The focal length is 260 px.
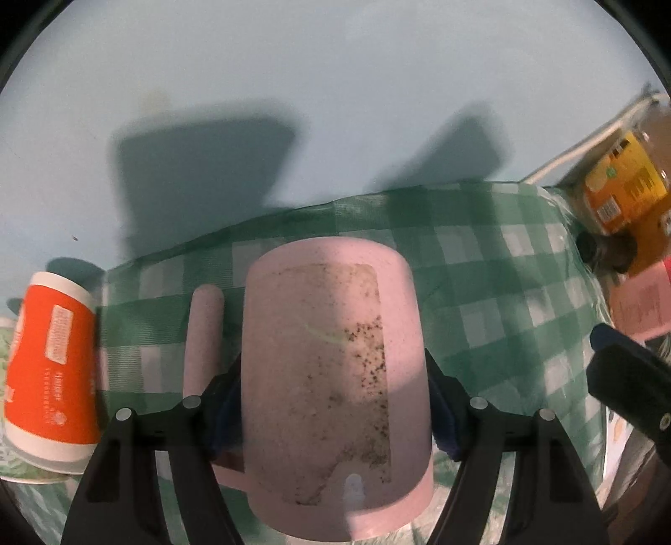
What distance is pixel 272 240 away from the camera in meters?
0.159

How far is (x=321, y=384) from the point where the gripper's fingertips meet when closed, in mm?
65

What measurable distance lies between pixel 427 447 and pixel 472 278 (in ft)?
0.439

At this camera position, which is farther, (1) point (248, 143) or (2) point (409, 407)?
(1) point (248, 143)

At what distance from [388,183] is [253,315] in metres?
0.121

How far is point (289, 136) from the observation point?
97mm

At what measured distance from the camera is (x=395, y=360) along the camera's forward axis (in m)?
0.072

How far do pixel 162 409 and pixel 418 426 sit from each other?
0.143 meters

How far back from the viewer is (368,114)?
9.6 cm

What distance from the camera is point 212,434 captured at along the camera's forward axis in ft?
0.202

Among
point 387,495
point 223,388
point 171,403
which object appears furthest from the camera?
point 171,403

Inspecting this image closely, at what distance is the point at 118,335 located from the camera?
12.6 centimetres

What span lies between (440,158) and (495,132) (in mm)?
44

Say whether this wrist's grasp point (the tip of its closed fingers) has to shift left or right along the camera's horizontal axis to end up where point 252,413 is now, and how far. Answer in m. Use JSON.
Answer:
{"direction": "left", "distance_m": 0.025}

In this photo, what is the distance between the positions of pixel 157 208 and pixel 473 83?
168 mm

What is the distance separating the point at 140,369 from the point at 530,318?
11.25 inches

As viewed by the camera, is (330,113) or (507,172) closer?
(330,113)

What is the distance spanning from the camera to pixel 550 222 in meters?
0.198

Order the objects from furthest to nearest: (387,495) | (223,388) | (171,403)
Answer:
(171,403), (223,388), (387,495)

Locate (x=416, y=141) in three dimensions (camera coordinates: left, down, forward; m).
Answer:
(-0.045, -0.077, 0.120)

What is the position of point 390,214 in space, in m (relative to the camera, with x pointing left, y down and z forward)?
(-0.040, -0.048, 0.174)

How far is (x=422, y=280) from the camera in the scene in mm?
162

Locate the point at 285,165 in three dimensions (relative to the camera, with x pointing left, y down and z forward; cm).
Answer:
(2.3, -5.6, 11.3)

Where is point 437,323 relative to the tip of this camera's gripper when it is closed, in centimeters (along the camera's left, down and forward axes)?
(-6.6, -0.9, 2.3)

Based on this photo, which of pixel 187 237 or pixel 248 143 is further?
pixel 187 237

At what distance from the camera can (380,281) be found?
8.1 centimetres

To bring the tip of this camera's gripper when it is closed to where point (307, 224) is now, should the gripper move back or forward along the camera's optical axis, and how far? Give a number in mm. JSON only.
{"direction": "forward", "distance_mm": 33}
